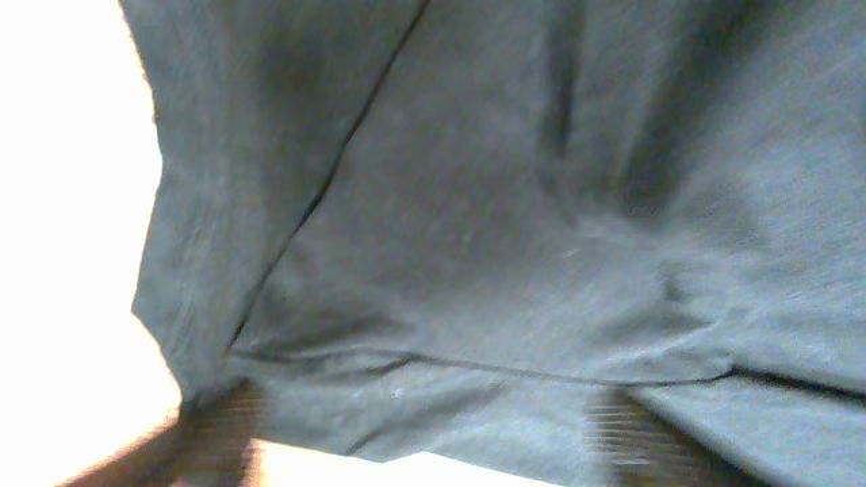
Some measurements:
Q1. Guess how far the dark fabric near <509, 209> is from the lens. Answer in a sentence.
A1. Along the camera's viewing axis, the dark fabric near <509, 209> is 15.3 cm out.

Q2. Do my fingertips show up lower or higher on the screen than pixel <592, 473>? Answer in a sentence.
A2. The fingertips are higher in the 2D image.

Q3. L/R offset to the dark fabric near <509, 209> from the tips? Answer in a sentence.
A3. The lateral offset of the dark fabric near <509, 209> from the gripper fingertips is 2.7 cm right.

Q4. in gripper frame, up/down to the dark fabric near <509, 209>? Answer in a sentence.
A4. In the eye-in-hand camera, the up/down gap between the gripper's aim and the dark fabric near <509, 209> is 1.6 cm up.

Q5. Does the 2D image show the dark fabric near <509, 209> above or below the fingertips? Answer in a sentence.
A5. In the 2D image, the dark fabric near <509, 209> is above the fingertips.

